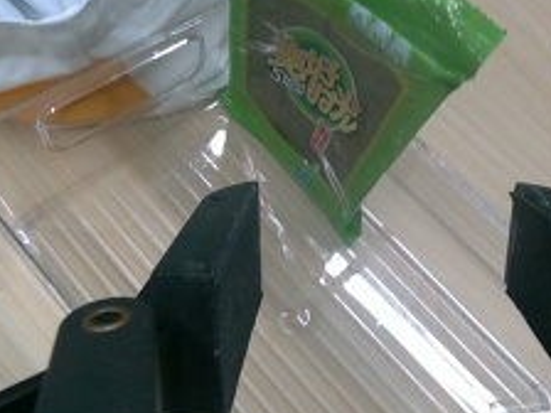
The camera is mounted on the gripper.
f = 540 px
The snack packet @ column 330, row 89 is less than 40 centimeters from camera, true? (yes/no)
Yes.
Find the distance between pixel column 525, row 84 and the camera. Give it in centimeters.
The depth is 36.6 centimeters.
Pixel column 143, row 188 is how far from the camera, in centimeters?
It's about 29.8 centimeters away.
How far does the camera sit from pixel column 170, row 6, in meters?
Pixel column 170, row 6 sits about 0.252 meters away.
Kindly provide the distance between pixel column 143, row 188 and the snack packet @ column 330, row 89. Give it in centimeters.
Estimated: 12.5 centimeters.
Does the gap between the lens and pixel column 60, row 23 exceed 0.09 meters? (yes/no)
Yes.
